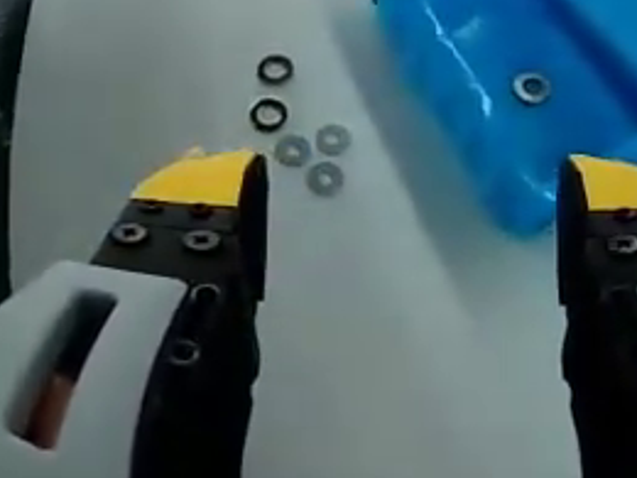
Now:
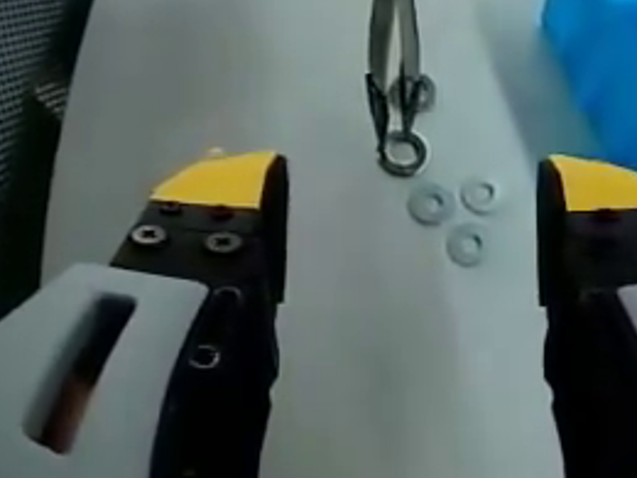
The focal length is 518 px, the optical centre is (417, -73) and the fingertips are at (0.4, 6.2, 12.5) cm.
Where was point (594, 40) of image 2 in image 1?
[417, 15]
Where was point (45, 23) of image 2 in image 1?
out of view
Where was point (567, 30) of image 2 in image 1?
[393, 9]
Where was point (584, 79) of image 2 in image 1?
[408, 45]
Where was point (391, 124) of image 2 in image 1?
[260, 95]
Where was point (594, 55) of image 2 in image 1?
[417, 26]
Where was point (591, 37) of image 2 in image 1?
[415, 13]
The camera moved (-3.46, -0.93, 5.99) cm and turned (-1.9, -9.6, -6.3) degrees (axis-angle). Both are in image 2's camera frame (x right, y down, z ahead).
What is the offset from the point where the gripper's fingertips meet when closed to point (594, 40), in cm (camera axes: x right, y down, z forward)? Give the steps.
Same point in image 1: (417, 15)
Lens distortion: too large to triangulate
Depth by eye: about 18.3 cm
Right of the camera: about 6.6 cm
Down from the camera: about 4.2 cm
From the fingertips = (right, down, depth) - fingertips = (6.6, 4.2, 18.3) - (0.4, 6.2, 12.5) = (6.2, -2.0, 5.8) cm
If I closed now, would that point be between the fingertips? no
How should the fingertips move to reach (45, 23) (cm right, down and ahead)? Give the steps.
Same point in image 1: out of view, so can't triangulate
Depth by eye: about 20.6 cm
Right of the camera: about -18.5 cm
Down from the camera: about 4.7 cm
From the fingertips = (right, down, depth) - fingertips = (-18.5, 4.7, 20.6) - (0.4, 6.2, 12.5) = (-18.9, -1.5, 8.1) cm
If I closed now, would that point be between the fingertips? no
